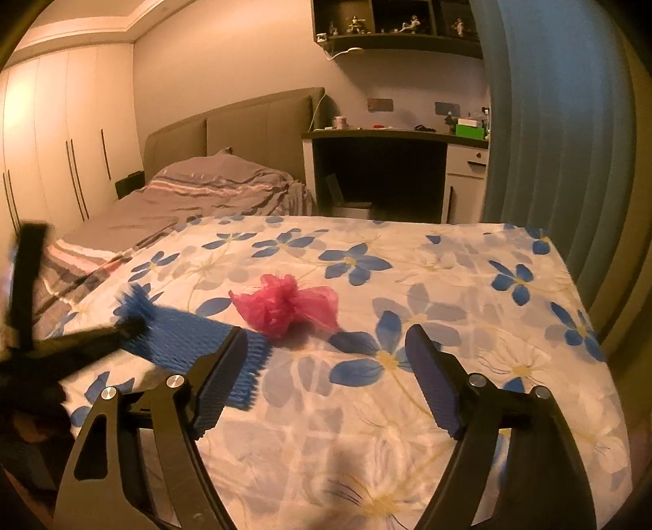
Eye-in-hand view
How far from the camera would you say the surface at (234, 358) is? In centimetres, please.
9.7 centimetres
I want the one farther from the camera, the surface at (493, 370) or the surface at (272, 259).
the surface at (272, 259)
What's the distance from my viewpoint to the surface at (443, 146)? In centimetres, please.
102.1 centimetres
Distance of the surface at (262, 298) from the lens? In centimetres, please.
22.4 centimetres
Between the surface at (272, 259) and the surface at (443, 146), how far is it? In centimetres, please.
108.1 centimetres
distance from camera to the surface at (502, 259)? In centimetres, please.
32.5 centimetres
